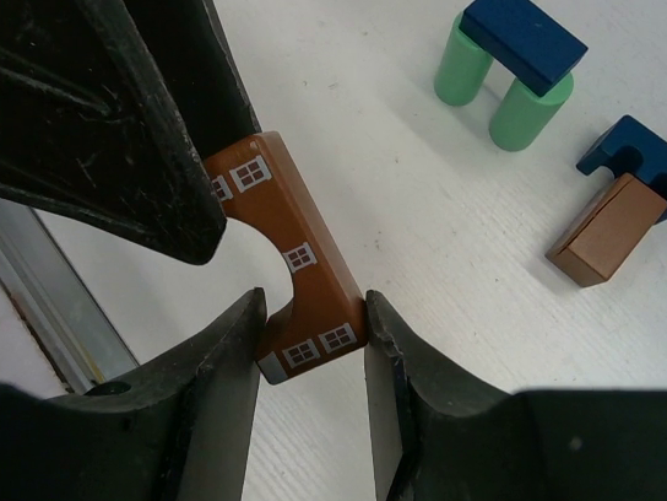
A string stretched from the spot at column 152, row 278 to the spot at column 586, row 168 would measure twenty-eight centimetres.
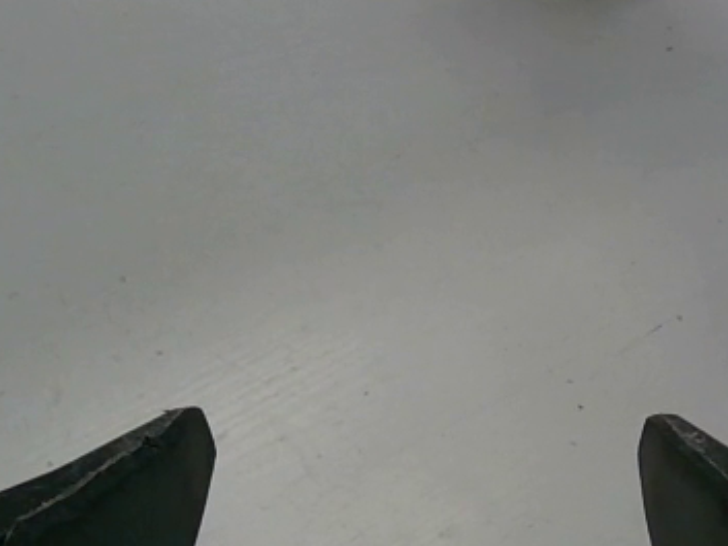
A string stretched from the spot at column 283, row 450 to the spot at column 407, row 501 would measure five centimetres.
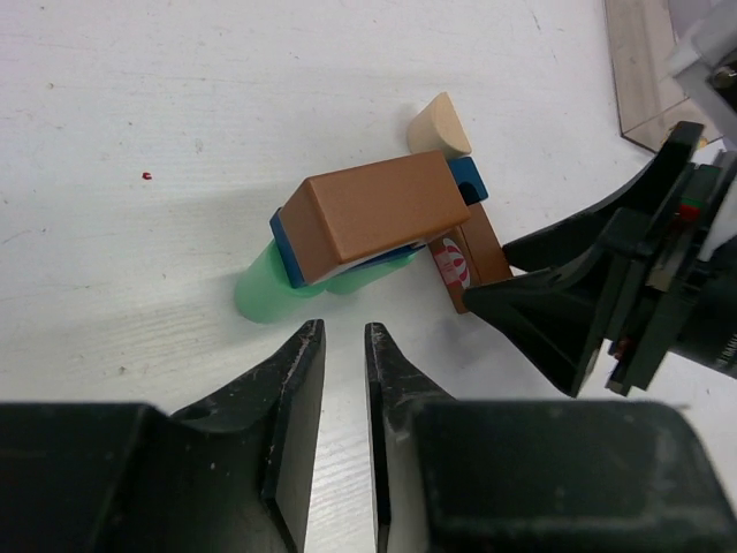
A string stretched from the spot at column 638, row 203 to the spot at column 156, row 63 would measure twenty-five centimetres.
